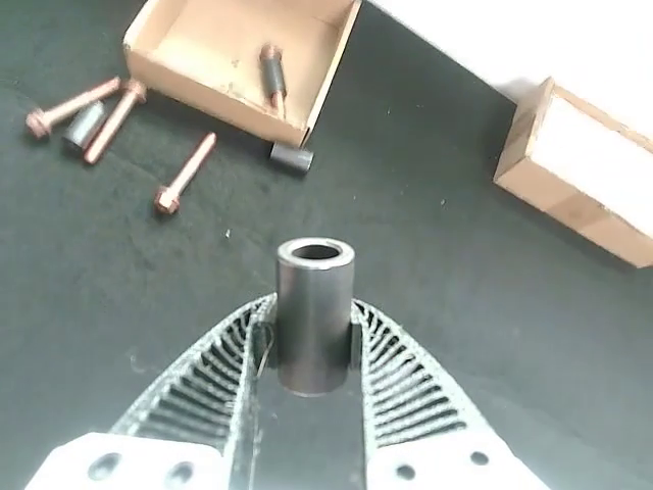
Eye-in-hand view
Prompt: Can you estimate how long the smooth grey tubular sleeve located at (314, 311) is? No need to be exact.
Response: 0.04 meters, roughly.

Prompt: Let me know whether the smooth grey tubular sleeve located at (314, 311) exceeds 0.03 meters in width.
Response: no

